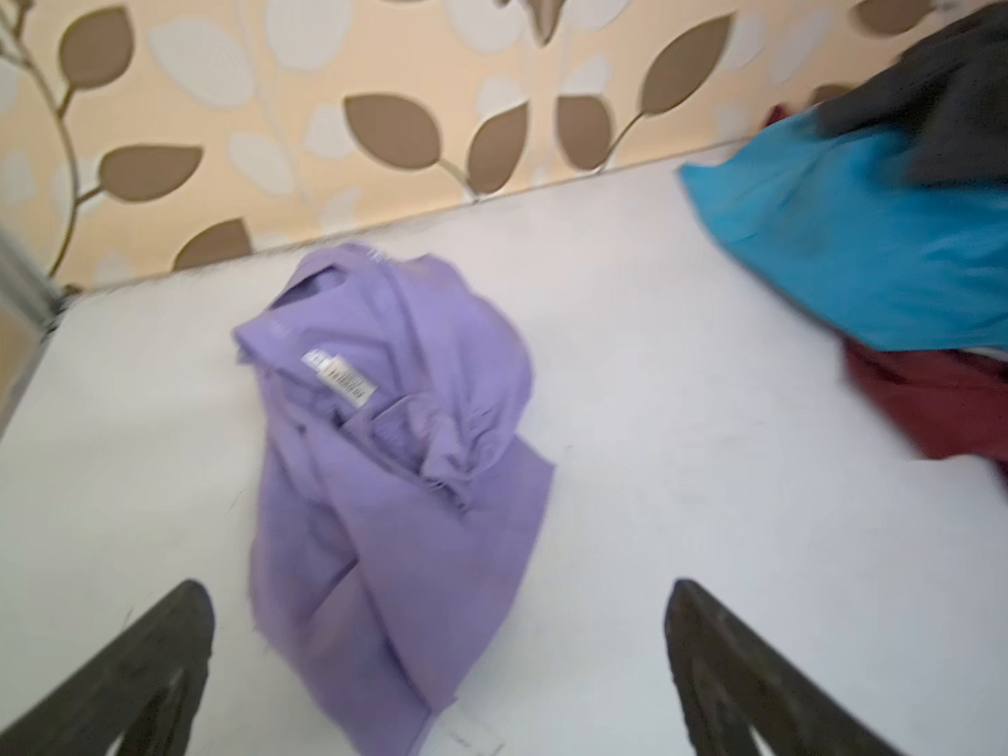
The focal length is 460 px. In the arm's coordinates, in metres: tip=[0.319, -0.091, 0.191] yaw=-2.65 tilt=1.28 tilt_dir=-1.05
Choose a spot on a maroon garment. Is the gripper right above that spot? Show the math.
Maroon garment: at (970, 405)
Where the gripper would land: (471, 753)
Offset right in the image ≈ 0.326 m
Offset up in the image ≈ 0.149 m
Image right, in the arm's axes = (cos(yaw), sin(yaw)) = (cos(-2.65), sin(-2.65)) = (-0.882, -0.472)
Image up, in the arm's axes = (-sin(yaw), cos(yaw)) = (0.472, -0.882)
Move = offset right × image right + offset up × image up = 0.326 × (-0.882, -0.472) + 0.149 × (0.472, -0.882) = (-0.217, -0.285) m
Goal = tip + move = (0.319, -0.091) + (-0.217, -0.285) = (0.102, -0.376) m
Length of the move = √((-0.217)² + (-0.285)²) = 0.358 m
Lined up (within 0.02 m)? 0.358 ≥ 0.02, so no
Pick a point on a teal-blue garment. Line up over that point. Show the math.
Teal-blue garment: at (966, 266)
Where the gripper would land: (471, 753)
Offset right in the image ≈ 0.360 m
Offset up in the image ≈ 0.228 m
Image right, in the arm's axes = (cos(yaw), sin(yaw)) = (cos(-2.65), sin(-2.65)) = (-0.882, -0.472)
Image up, in the arm's axes = (-sin(yaw), cos(yaw)) = (0.472, -0.882)
Move = offset right × image right + offset up × image up = 0.360 × (-0.882, -0.472) + 0.228 × (0.472, -0.882) = (-0.210, -0.371) m
Goal = tip + move = (0.319, -0.091) + (-0.210, -0.371) = (0.109, -0.462) m
Length of the move = √((-0.210)² + (-0.371)²) = 0.426 m
Lined up to begin with (within 0.02 m)? 0.426 ≥ 0.02, so no
